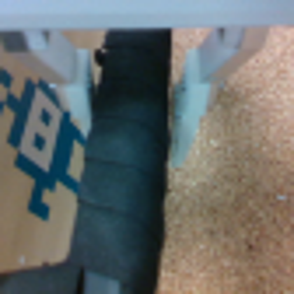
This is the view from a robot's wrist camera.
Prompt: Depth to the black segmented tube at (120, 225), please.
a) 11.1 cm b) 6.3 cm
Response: a

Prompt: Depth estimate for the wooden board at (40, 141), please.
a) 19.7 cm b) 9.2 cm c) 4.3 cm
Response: a

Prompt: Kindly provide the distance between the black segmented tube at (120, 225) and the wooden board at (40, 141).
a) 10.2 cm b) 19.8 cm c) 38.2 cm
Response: a

